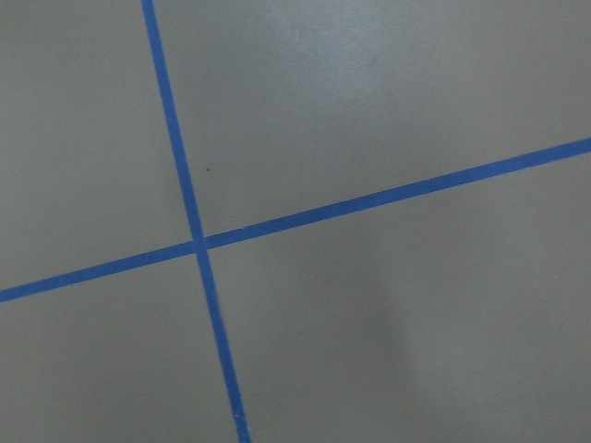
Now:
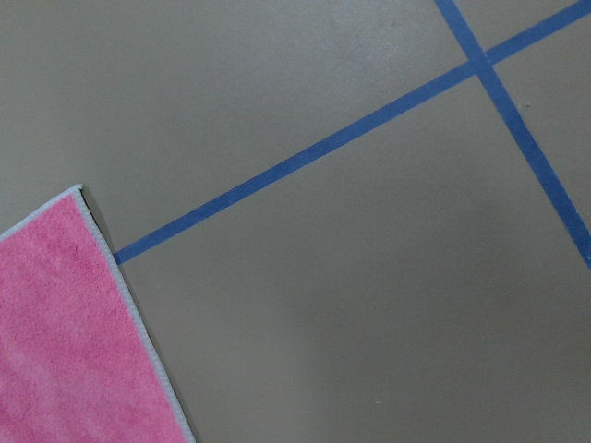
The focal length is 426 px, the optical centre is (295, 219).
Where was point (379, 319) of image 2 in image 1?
[84, 425]
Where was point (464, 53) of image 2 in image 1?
[190, 233]
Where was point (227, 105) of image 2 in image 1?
[12, 220]
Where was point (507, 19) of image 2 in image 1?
[227, 216]
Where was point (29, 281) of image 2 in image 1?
out of view
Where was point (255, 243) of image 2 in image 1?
[8, 341]
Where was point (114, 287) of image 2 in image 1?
out of view
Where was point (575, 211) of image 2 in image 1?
[235, 380]
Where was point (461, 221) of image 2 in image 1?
[157, 366]
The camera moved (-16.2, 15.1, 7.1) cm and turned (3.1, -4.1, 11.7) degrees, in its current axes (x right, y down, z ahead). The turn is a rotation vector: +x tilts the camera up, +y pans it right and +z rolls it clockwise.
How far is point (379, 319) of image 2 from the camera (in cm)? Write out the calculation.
Match in image 1: (84, 425)
Lens distortion: small
Without the rotation = (84, 425) rotated by (-3.1, 4.1, -11.7) degrees = (163, 484)
Disparity in x = 163 - 379 = -216 px
Pixels from centre = 163 - 295 = -132 px
Depth = (focal length * move right - pixels from centre * move ahead) / disparity = (426 * (-16.2) - (-132) * 7.1) / (-216) = (-6901.2 - (-937.2)) / (-216) = -5964 / (-216) = 27.6 cm
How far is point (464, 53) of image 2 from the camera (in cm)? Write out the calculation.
Match in image 1: (190, 233)
Lens distortion: small
Without the rotation = (190, 233) rotated by (-3.1, 4.1, -11.7) degrees = (229, 273)
Disparity in x = 229 - 464 = -235 px
Pixels from centre = 229 - 295 = -66 px
Depth = (focal length * move right - pixels from centre * move ahead) / disparity = (426 * (-16.2) - (-66) * 7.1) / (-235) = (-6901.2 - (-468.6)) / (-235) = -6432.6 / (-235) = 27.4 cm
